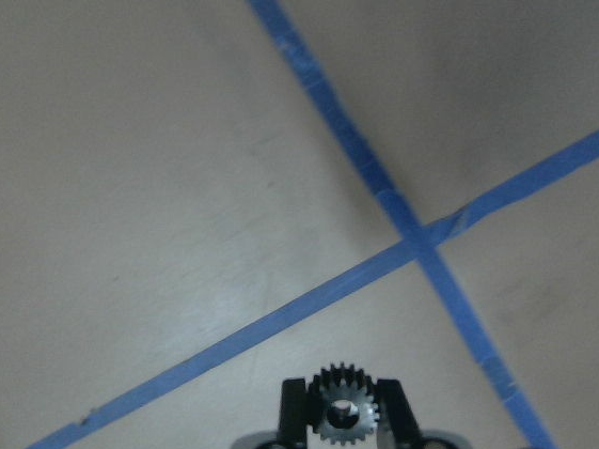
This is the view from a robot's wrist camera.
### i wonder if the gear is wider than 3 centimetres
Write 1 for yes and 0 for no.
0

